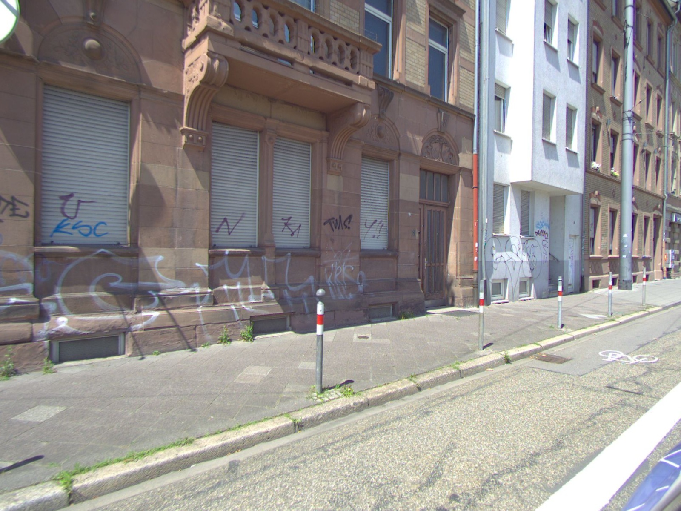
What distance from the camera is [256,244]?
23.6 ft

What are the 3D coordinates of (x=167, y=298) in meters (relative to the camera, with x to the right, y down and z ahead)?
(-2.43, 0.58, 5.89)

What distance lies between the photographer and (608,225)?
707 inches

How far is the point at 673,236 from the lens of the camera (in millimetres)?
25183

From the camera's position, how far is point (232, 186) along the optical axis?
22.6 ft

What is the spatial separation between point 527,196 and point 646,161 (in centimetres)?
1264

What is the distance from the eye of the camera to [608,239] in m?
18.0

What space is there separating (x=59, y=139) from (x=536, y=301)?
12.2m

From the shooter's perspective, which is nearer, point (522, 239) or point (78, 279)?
point (78, 279)

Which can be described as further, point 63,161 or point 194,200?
point 194,200

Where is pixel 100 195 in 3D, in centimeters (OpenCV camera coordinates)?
(-322, -78, 560)

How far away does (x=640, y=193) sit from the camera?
20769 mm

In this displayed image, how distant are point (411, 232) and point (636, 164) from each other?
17477mm

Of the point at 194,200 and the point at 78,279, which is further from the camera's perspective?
the point at 194,200

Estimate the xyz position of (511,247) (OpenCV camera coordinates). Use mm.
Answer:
(5008, -232, 12473)

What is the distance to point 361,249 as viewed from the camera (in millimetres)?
8640

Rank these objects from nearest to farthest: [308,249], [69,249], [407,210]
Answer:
[69,249] → [308,249] → [407,210]

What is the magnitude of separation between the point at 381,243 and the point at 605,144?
13696 millimetres

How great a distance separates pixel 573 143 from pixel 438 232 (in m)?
6.94

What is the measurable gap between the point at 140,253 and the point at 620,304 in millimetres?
12784

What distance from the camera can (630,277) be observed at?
676 inches

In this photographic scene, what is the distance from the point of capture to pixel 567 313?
10374 millimetres

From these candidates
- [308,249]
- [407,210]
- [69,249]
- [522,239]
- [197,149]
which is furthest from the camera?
[522,239]
